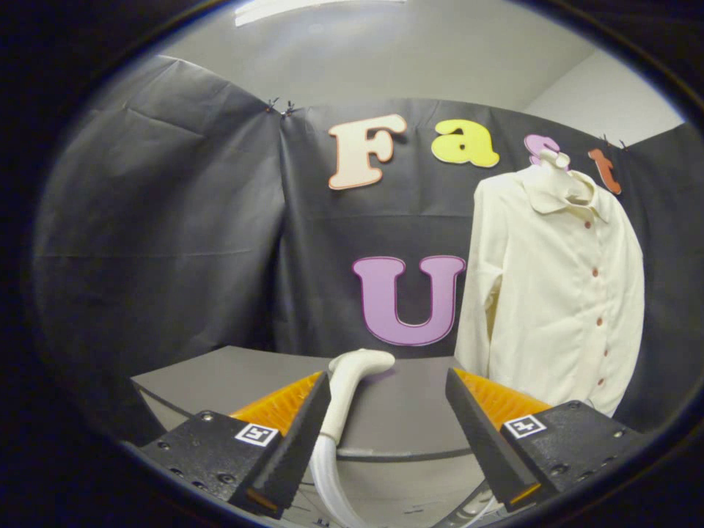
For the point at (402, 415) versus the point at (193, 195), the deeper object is the point at (193, 195).
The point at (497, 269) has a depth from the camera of twenty-eight centimetres.
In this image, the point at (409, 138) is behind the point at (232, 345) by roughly sixteen centimetres.
